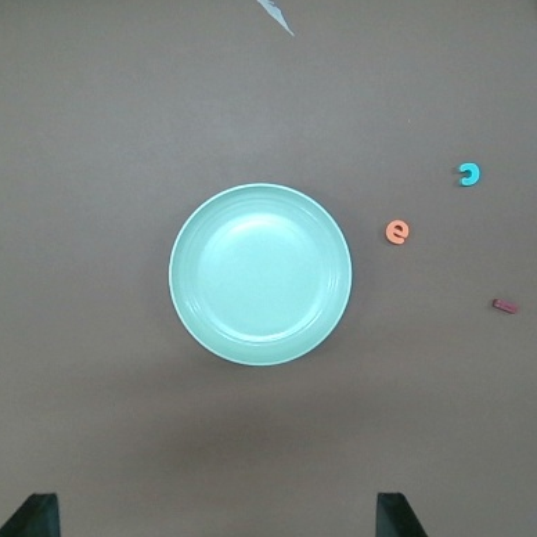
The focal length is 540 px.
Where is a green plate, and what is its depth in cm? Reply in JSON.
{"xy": [259, 262], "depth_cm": 59.7}
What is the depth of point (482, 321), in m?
0.618
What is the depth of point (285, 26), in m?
0.571
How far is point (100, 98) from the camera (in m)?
0.577
